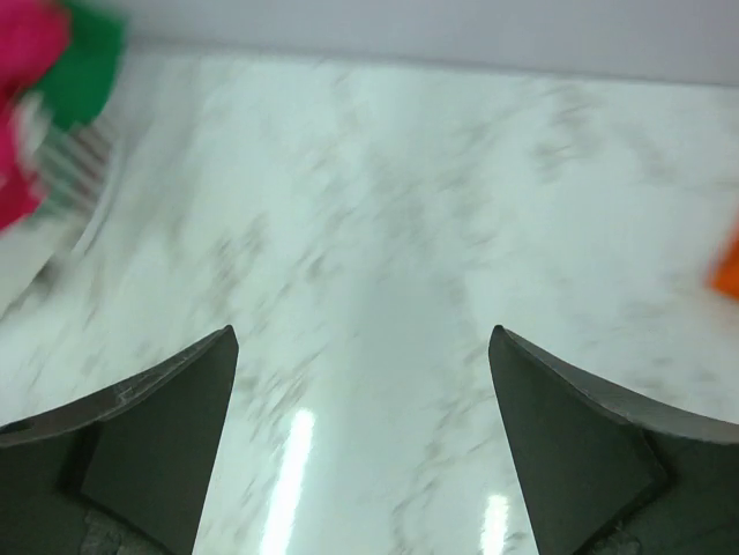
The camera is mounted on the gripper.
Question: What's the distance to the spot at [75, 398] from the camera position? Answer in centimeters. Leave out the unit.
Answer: 49

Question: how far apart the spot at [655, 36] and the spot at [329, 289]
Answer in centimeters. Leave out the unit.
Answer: 41

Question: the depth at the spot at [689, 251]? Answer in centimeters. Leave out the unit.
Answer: 43

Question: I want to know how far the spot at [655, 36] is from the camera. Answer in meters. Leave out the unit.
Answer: 0.43

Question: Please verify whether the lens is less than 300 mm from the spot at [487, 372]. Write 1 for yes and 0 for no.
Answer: 0

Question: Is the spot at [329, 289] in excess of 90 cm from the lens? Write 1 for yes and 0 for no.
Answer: 0

